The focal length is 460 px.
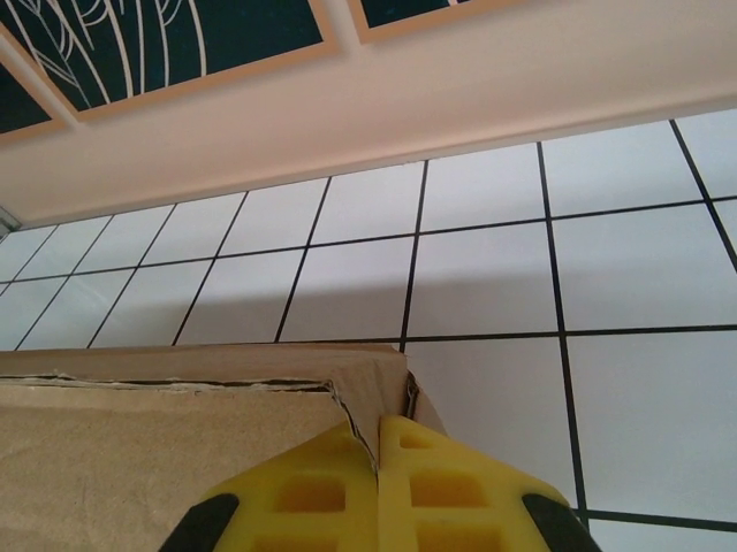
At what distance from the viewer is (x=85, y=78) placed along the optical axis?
0.472 metres

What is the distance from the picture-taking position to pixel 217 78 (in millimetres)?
445

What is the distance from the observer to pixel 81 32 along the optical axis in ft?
1.423

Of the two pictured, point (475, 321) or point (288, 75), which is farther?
point (288, 75)

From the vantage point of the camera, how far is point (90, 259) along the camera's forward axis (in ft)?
1.688

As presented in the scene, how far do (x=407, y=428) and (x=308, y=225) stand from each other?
0.352 m

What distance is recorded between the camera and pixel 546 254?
31.4 centimetres

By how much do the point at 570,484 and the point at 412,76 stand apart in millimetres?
347

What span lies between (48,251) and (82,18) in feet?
0.925

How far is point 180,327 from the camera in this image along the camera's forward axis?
1.275ft

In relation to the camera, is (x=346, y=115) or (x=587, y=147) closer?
(x=587, y=147)

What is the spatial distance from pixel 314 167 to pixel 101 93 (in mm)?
239

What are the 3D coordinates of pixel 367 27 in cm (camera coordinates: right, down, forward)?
(0.0, -21.6, 38.4)

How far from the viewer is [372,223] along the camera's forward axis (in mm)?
394

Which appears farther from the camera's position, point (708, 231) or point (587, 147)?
point (587, 147)

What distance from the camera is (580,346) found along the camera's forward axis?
0.264 m

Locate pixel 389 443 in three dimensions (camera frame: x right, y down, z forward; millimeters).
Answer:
(4, 28, 80)
